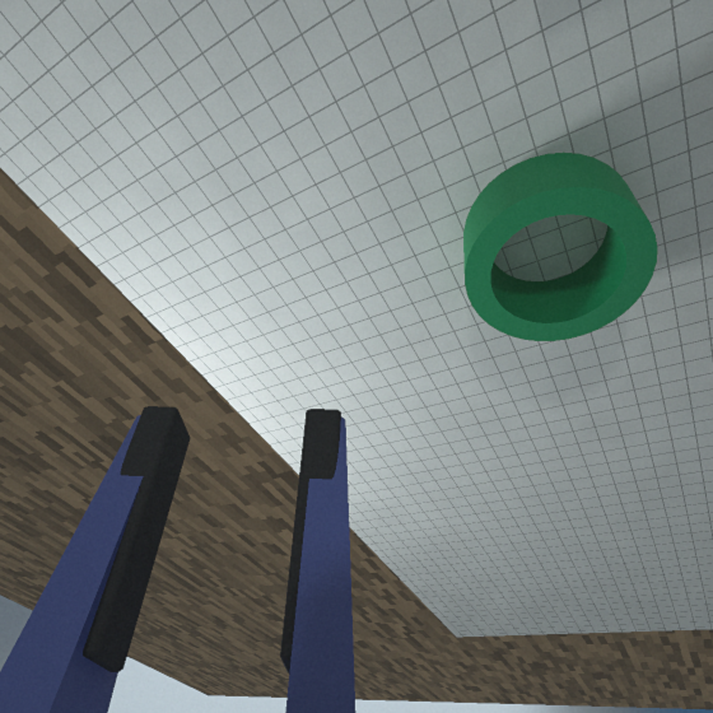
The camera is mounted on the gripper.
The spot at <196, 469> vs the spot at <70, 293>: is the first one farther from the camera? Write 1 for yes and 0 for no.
1
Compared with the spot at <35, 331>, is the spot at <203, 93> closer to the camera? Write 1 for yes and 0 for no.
1
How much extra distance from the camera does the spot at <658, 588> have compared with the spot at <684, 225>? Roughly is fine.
13 in.
